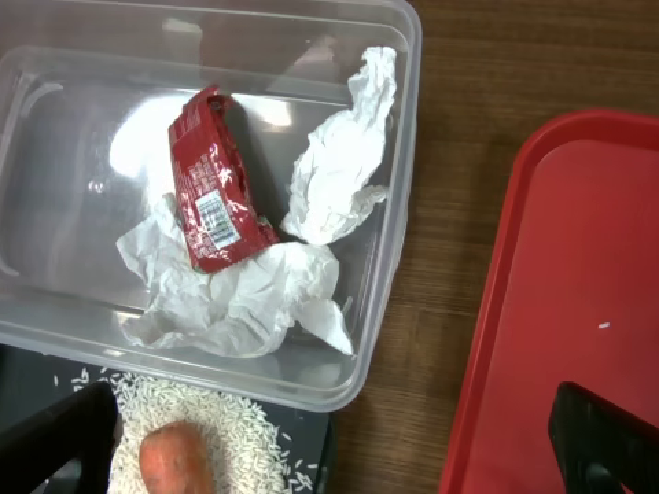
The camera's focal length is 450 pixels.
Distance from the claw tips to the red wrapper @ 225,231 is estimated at 185 millimetres.
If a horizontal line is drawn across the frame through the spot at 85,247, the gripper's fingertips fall below it.
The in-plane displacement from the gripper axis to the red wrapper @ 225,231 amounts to 66 millimetres left and 34 millimetres down.
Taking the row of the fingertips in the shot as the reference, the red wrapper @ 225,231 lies above it.
